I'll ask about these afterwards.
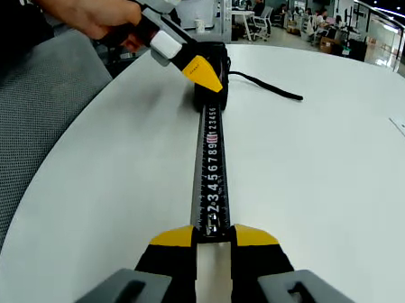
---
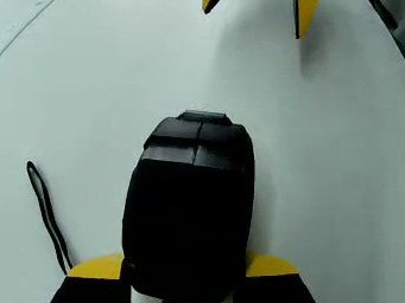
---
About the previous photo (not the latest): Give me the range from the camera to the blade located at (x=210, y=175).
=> roughly 15.6 cm
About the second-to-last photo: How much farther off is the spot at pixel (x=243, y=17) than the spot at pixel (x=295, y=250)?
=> roughly 305.3 cm
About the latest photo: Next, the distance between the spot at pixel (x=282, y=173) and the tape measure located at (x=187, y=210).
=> roughly 11.4 cm
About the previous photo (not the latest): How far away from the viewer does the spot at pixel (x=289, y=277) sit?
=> roughly 5.4 cm
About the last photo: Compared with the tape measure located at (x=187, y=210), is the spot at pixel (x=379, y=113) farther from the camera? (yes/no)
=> yes
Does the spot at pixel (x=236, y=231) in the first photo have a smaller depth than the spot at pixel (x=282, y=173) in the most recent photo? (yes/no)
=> yes
